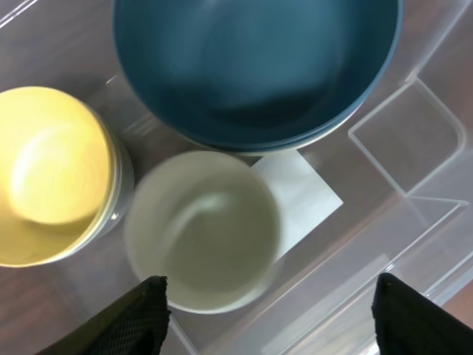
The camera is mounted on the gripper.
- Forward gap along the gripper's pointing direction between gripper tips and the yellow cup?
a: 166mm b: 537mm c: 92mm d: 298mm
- a
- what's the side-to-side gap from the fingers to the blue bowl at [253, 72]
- 7mm left.
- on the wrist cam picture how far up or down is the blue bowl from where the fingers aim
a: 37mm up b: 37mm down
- a
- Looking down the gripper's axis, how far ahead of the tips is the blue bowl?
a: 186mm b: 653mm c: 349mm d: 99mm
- a
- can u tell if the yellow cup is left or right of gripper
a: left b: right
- a
